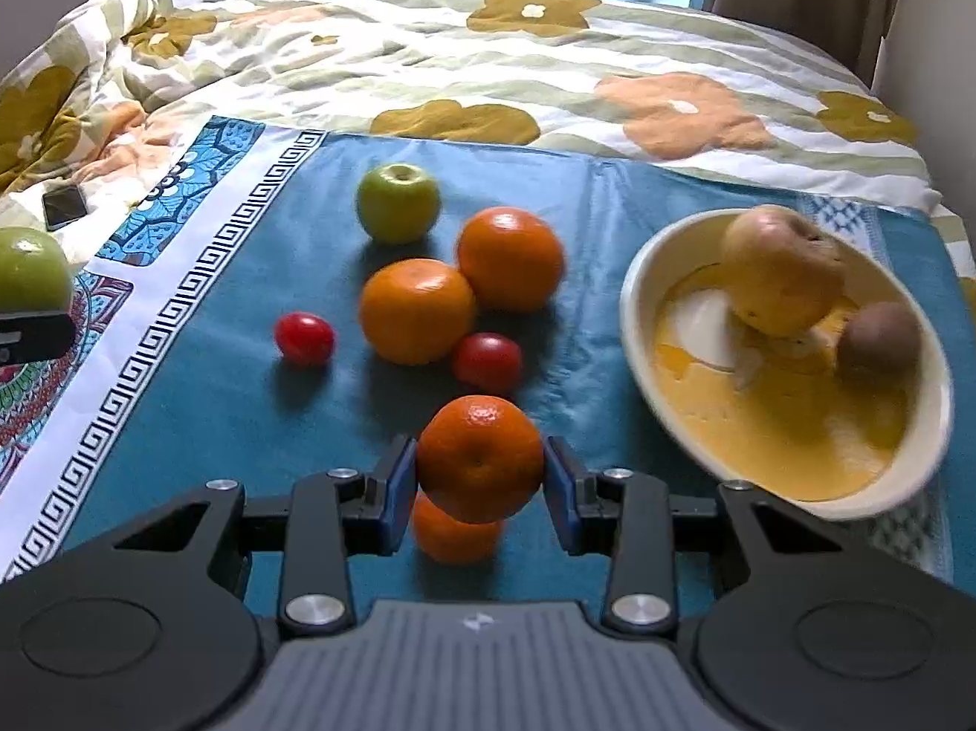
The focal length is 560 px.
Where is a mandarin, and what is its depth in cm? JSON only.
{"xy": [478, 463], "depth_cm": 12.7}
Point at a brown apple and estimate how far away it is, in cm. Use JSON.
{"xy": [784, 268], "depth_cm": 24.4}
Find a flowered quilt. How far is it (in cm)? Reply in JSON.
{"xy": [697, 93], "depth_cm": 83.2}
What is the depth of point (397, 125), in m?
0.802
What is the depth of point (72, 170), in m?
0.799
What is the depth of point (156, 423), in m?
0.267
